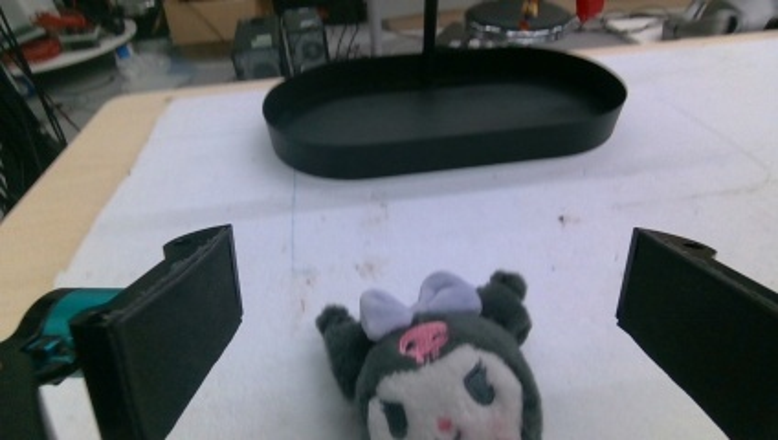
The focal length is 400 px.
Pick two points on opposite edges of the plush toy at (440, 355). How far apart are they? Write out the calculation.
True size ~ 7.5 cm
Edge pixels: (329, 355), (522, 355)
Size in pixels = 522 - 329 = 193 px
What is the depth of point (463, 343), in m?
0.131
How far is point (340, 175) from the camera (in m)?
0.285
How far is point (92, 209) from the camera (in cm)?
28.4
